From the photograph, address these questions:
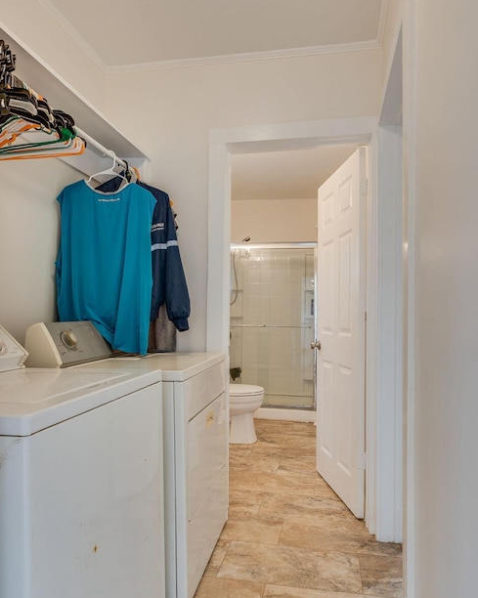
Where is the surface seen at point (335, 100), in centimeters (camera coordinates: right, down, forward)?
(51, -103, 225)

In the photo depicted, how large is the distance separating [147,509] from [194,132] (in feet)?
6.30

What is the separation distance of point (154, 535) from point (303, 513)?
1.23 m

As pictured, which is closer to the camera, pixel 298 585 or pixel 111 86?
pixel 298 585

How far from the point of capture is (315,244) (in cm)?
458

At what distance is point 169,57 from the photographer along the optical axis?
7.83ft

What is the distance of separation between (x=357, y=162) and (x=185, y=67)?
42.9 inches

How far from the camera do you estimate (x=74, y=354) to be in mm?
1696

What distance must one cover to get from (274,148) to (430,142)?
1436mm

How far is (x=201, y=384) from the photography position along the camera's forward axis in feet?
5.72

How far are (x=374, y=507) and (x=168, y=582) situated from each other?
1063 millimetres

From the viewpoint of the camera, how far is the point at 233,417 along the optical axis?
3.63 meters

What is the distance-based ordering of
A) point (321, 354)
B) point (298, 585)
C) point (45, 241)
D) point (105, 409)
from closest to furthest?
point (105, 409), point (298, 585), point (45, 241), point (321, 354)

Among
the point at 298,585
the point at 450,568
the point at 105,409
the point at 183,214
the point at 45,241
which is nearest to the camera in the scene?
the point at 450,568

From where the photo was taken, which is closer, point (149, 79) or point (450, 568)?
point (450, 568)

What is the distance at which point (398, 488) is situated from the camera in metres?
2.02

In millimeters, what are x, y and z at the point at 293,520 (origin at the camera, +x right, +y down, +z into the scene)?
(288, 1161, 2187)

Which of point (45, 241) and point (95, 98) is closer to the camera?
point (45, 241)

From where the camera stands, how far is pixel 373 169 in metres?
2.16

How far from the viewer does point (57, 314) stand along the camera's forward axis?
2.04 metres

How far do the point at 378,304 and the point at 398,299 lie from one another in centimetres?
10

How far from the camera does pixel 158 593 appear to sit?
1.32 m

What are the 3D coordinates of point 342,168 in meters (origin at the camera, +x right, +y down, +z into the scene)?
(0.63, -0.78, 2.58)
